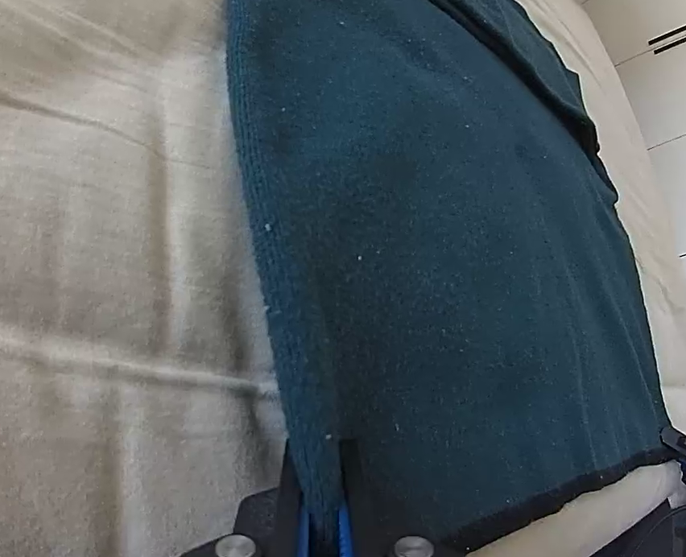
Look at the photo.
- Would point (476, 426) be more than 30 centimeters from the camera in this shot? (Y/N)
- N
